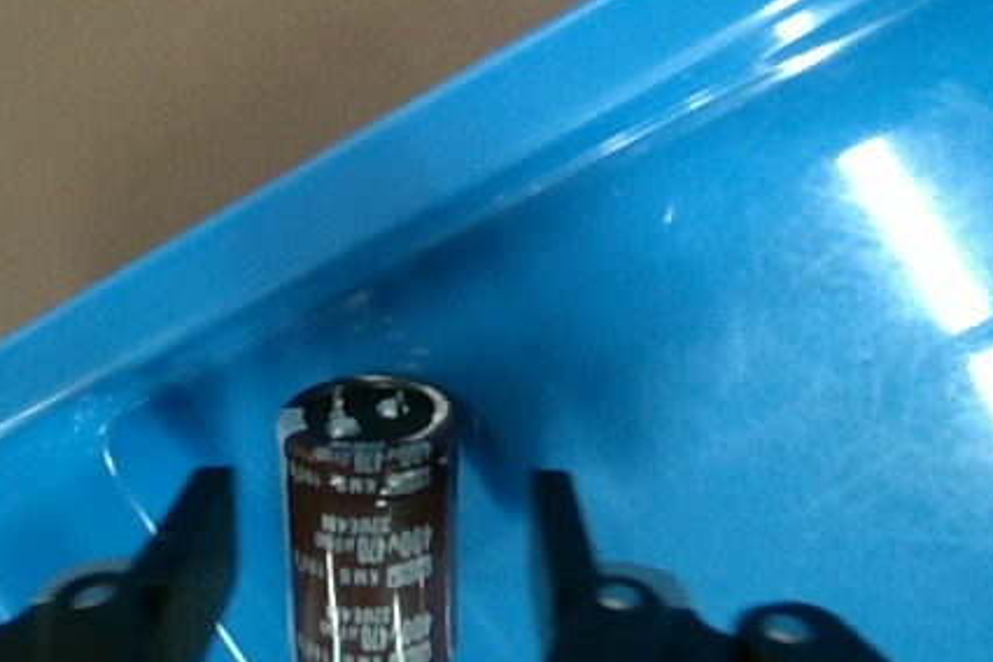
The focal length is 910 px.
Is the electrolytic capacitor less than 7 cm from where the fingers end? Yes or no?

Yes.

